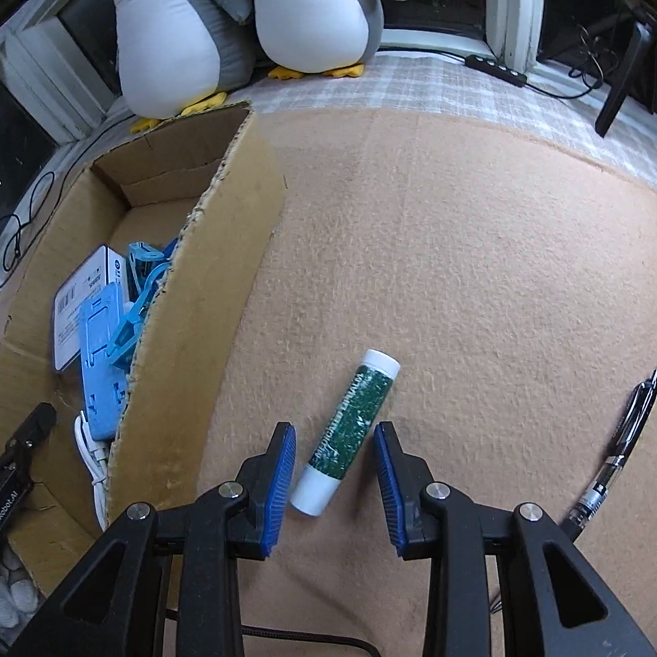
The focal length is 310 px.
<question>Give your best guess for how wide the green lip balm tube is. (in mm)</question>
<answer>Approx. 15 mm</answer>
<question>need distance the green lip balm tube at column 347, row 429 to the cardboard box at column 201, row 179
(in mm)</question>
<answer>Approx. 178 mm</answer>
<question>Give me the range from the camera to the cardboard box at column 201, row 179. (in mm)</question>
<answer>Approx. 169 mm</answer>
<question>Depth reading at the green lip balm tube, in mm?</question>
<answer>Approx. 115 mm</answer>
